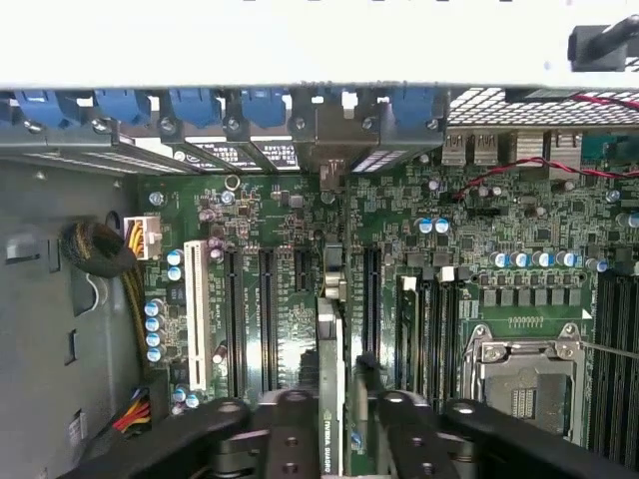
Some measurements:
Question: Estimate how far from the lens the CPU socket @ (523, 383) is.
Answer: The photo places the CPU socket @ (523, 383) at a depth of 24.0 cm.

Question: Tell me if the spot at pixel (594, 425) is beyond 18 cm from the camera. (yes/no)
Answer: yes

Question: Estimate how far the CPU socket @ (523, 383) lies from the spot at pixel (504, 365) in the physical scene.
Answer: The CPU socket @ (523, 383) lies at a distance from the spot at pixel (504, 365) of about 1.8 cm.

